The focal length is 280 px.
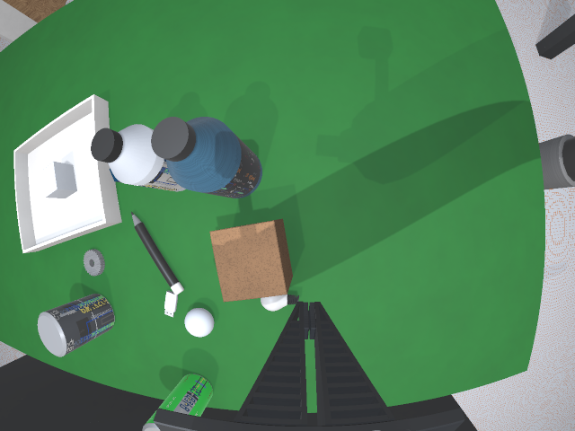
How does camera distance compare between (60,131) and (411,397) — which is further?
(60,131)

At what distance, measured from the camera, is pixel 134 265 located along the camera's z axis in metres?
0.374

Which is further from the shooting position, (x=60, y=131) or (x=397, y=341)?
(x=60, y=131)

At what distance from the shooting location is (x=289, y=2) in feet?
1.147

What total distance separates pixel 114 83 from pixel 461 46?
0.566 metres

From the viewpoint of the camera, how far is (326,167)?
0.348 m

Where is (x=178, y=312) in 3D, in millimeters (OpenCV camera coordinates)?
(-157, 138, 368)

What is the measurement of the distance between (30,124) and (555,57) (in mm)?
2556

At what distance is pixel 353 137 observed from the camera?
0.345 metres

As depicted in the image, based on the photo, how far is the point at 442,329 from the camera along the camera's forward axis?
0.335 metres

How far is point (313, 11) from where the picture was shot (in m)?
0.347

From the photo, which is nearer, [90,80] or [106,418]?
[90,80]

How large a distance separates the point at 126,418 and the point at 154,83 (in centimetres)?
84.1

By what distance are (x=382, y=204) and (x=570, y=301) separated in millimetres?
1879

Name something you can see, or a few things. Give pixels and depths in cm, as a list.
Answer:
- marker [156,256]: 35.5 cm
- bottle [207,156]: 20.6 cm
- can [185,399]: 30.0 cm
- plug [171,303]: 36.1 cm
- box [252,260]: 27.1 cm
- bulb [278,302]: 32.6 cm

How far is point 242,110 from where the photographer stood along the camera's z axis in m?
0.357

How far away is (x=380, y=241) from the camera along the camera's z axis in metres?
0.343

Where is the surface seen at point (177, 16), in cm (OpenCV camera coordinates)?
(-18.5, -33.3, 36.6)
